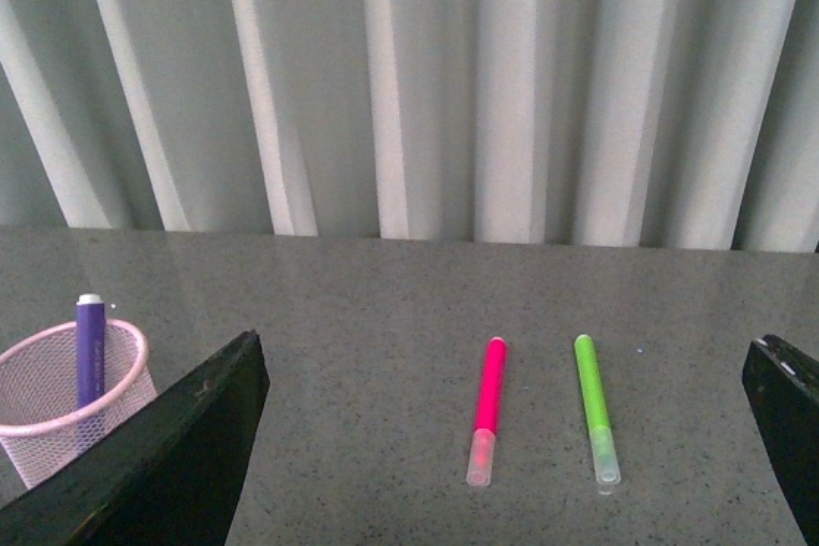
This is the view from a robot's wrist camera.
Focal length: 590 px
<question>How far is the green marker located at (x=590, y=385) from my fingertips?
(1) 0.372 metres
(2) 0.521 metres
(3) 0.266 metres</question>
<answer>1</answer>
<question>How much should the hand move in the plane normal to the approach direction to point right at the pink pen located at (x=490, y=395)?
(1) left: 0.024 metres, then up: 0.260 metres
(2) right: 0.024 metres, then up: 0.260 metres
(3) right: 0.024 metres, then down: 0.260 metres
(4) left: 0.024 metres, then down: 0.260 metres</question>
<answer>3</answer>
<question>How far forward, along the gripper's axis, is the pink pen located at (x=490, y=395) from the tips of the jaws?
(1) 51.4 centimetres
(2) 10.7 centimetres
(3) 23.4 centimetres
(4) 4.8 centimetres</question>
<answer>3</answer>
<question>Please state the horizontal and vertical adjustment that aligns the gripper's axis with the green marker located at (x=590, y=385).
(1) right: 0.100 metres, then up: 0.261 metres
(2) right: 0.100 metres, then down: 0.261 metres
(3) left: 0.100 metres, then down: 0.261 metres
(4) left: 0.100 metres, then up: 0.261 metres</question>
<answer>2</answer>
